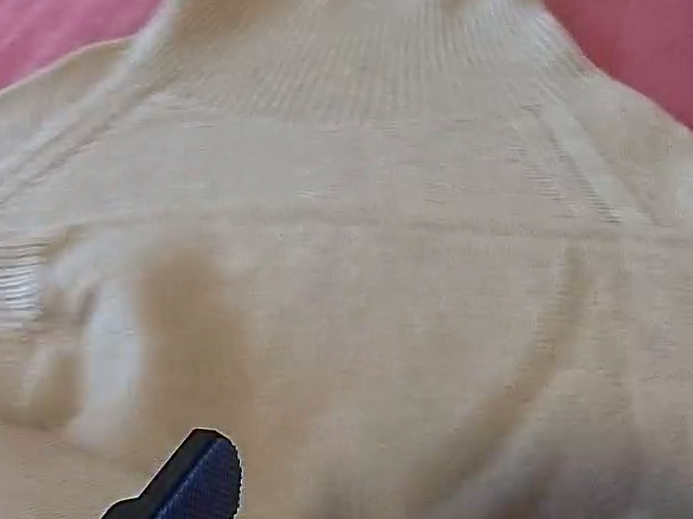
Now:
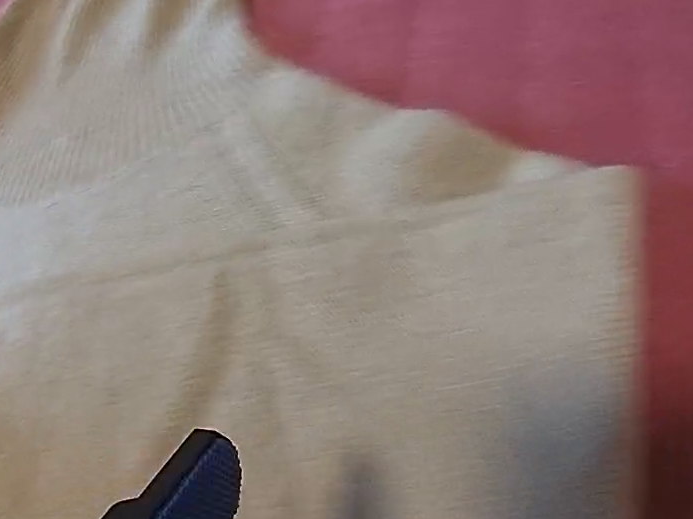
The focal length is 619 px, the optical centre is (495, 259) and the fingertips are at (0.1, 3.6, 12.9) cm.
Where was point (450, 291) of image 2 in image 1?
out of view
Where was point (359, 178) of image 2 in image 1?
[690, 199]
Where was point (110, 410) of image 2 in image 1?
[437, 356]
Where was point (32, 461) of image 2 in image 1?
[319, 393]
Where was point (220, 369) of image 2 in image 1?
[567, 338]
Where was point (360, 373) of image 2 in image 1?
out of view
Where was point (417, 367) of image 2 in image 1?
out of view
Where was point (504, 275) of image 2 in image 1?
out of view
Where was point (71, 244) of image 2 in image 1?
[366, 177]
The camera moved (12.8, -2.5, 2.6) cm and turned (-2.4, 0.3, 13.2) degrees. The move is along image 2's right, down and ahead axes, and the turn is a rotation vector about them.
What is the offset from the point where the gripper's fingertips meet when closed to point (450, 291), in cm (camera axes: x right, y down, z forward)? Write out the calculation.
Same point in image 1: out of view, so can't triangulate
Estimated depth: about 21.4 cm
Right of the camera = (x - centre x) * depth / focal length = (450 - 495) * 21.4 / 619 = -1.6 cm
Down from the camera = (y - centre y) * depth / focal length = (291 - 259) * 21.4 / 619 = 1.1 cm
Offset = (right, down, depth) - fingertips = (-1.6, 1.1, 21.4) - (0.1, 3.6, 12.9) = (-1.7, -2.5, 8.5) cm
Between the fingers? no
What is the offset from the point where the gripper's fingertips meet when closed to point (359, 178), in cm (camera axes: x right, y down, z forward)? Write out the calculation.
Same point in image 1: (690, 199)
Lens distortion: small
Without the rotation = (690, 199) rotated by (2.4, -0.3, -13.2) degrees = (666, 130)
Parallax in x = 666 - 359 = 307 px
Pixels from centre = 666 - 495 = 171 px
Depth = (focal length * move right - pixels from centre * move ahead) / parallax = (619 * 12.8 - 171 * 2.6) / 307 = (7923.2 - 444.6) / 307 = 7478.6 / 307 = 24.4 cm
Right of the camera: about -5.5 cm
Down from the camera: about -3.3 cm
Offset = (right, down, depth) - fingertips = (-5.5, -3.3, 24.4) - (0.1, 3.6, 12.9) = (-5.6, -6.9, 11.5) cm
Between the fingers? no
